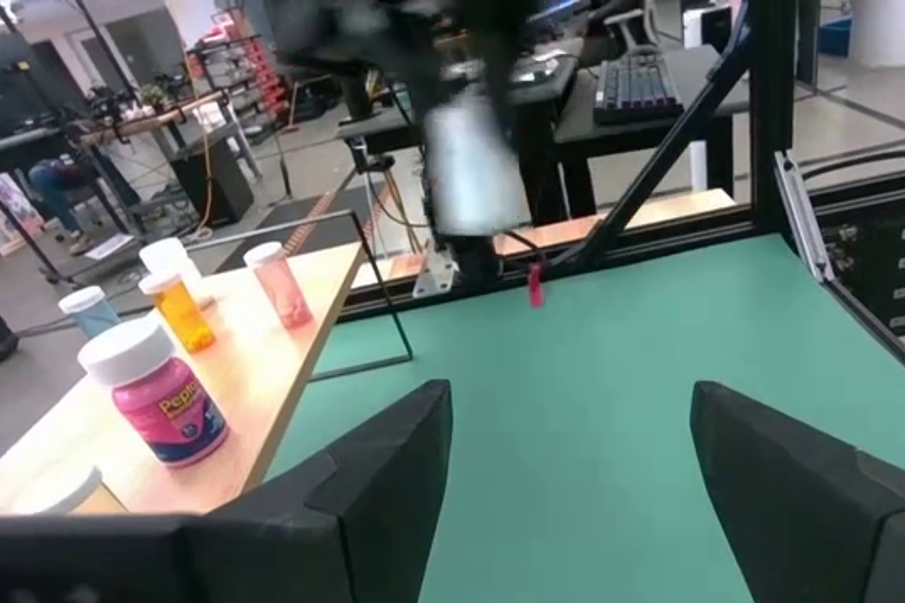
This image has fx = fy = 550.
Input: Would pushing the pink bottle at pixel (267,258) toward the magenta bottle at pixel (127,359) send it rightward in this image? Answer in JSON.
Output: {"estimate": "no"}
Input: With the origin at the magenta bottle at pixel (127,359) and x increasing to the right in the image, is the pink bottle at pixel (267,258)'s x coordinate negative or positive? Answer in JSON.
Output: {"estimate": "positive"}
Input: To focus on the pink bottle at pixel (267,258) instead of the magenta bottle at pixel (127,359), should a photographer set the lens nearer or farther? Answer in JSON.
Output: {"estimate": "farther"}
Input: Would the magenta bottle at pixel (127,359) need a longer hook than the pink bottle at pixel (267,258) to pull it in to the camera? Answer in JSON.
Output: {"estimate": "no"}
